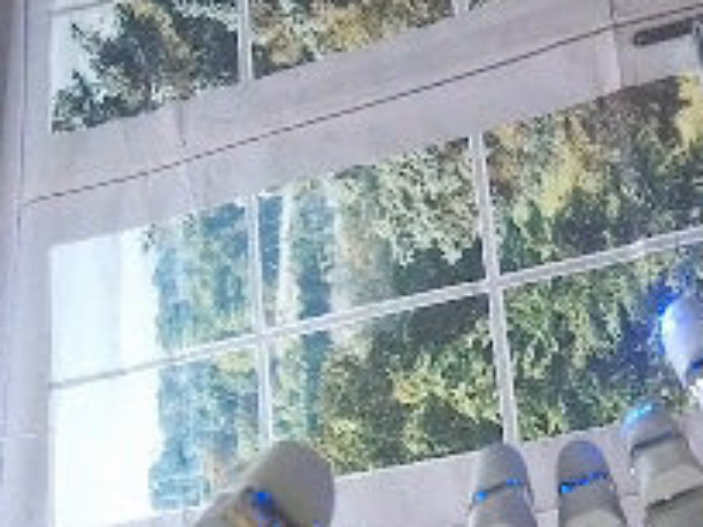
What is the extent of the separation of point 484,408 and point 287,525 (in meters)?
0.452

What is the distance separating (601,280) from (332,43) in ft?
1.009

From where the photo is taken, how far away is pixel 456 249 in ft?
1.986

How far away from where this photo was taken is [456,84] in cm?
64.8

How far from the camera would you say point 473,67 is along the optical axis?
645 millimetres

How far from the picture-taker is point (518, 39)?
0.632 m

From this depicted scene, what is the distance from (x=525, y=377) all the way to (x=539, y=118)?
0.186 meters

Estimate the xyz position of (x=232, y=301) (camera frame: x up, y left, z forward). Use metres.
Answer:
(-0.032, 0.088, 0.685)

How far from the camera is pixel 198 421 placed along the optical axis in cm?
66.5

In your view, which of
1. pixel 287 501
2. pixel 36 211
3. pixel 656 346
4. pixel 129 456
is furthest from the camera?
pixel 36 211

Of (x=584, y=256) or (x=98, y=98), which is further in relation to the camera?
(x=98, y=98)

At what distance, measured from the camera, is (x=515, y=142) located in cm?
60.8

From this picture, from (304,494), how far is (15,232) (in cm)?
73.9

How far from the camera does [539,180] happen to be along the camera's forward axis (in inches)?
23.22

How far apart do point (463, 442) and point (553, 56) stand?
28.3cm

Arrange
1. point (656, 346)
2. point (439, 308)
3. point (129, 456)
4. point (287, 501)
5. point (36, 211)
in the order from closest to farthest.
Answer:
point (287, 501) < point (656, 346) < point (439, 308) < point (129, 456) < point (36, 211)

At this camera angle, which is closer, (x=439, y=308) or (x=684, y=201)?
(x=684, y=201)

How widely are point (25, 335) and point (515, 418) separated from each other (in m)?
0.447

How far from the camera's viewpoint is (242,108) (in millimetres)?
740

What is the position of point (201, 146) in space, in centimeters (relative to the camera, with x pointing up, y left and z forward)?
(8.6, 11.5, 74.8)

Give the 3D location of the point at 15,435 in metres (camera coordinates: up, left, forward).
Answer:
(-0.140, 0.270, 0.742)

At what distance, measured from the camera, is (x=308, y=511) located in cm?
12.8
